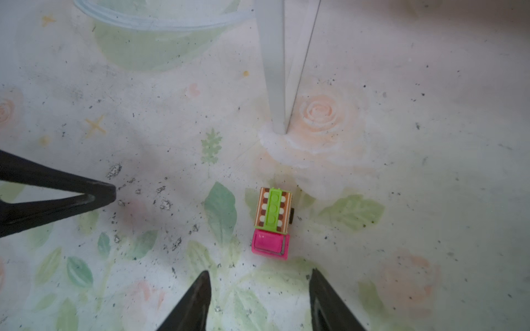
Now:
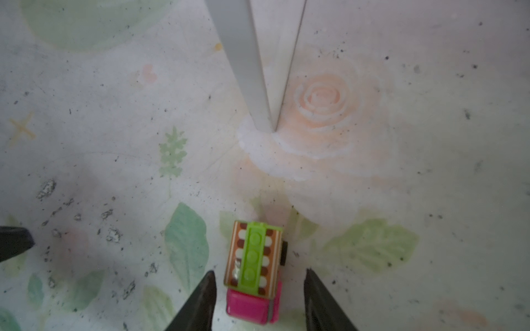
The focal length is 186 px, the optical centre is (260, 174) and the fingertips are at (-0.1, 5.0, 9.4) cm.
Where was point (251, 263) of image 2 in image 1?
[272, 212]
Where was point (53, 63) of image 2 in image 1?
[121, 80]
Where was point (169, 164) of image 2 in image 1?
[208, 155]
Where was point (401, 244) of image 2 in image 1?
[372, 212]
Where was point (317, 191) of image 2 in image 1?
[314, 175]
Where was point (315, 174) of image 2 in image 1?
[314, 163]
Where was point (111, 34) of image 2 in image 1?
[166, 61]
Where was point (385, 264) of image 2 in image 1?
[361, 226]
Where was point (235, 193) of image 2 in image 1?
[257, 176]
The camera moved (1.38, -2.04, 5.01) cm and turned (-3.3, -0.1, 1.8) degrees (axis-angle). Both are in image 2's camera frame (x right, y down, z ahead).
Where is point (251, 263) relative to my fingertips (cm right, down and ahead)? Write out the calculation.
In image 1: (272, 212)
Lens distortion: small
With the camera's turn undone = (272, 212) rotated by (3.3, 0.1, -1.8) degrees = (273, 201)
Disparity in y = 201 − 263 = -62 px
Pixels from centre = 201 − 174 = 27 px
Depth = (focal length × move down − pixels from centre × move ahead) / disparity = (186 × (-2.04) − 27 × 5.01) / (-62) = (-379.44 − 135.27) / (-62) = -514.71 / (-62) = 8.3 cm
Right of the camera ≈ -0.4 cm
Down from the camera ≈ 3.7 cm
Offset = (right, down, depth) − fingertips = (-0.4, 3.7, 8.3) − (-0.1, 5.0, 9.4) = (-0.3, -1.3, -1.1) cm
Between the fingers? maybe
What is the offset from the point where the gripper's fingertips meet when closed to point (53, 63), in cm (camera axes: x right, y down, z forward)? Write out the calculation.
In image 1: (121, 80)
Lens distortion: small
With the camera's turn undone = (121, 80) rotated by (3.3, 0.1, -1.8) degrees = (114, 71)
Disparity in x = 114 − 53 = 61 px
Pixels from centre = 114 − 260 = -146 px
Depth = (focal length × move right − pixels from centre × move ahead) / disparity = (186 × 1.38 − (-146) × 5.01) / 61 = (256.68 − (-731.46)) / 61 = 988.14 / 61 = 16.2 cm
Right of the camera ≈ -18.0 cm
Down from the camera ≈ -9.1 cm
Offset = (right, down, depth) − fingertips = (-18.0, -9.1, 16.2) − (-0.1, 5.0, 9.4) = (-17.9, -14.1, 6.8) cm
Between the fingers? no
